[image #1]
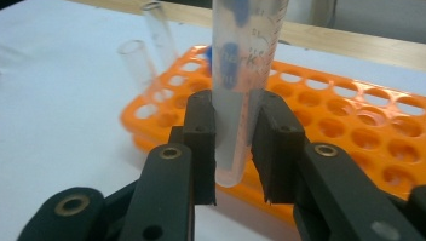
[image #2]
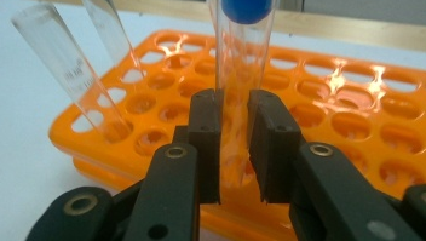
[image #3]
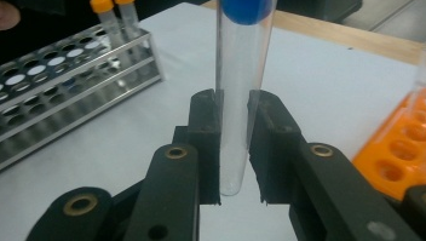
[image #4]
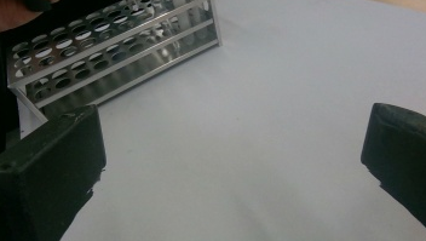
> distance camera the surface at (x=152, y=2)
30.1 cm
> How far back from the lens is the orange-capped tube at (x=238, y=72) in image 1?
6.9 cm
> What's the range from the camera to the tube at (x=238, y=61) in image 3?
6.2 cm
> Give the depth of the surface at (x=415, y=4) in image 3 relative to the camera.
191.9 cm
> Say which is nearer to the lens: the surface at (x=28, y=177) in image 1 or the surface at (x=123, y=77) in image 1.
the surface at (x=28, y=177) in image 1
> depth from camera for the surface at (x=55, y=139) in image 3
31.8 cm
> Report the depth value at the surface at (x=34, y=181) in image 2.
18.1 cm
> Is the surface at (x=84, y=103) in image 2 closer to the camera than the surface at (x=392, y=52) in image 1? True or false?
true
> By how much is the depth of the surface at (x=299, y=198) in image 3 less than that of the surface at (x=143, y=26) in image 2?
25.5 cm
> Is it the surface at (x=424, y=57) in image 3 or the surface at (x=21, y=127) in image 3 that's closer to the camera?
the surface at (x=424, y=57) in image 3
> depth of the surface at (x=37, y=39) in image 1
43.0 cm
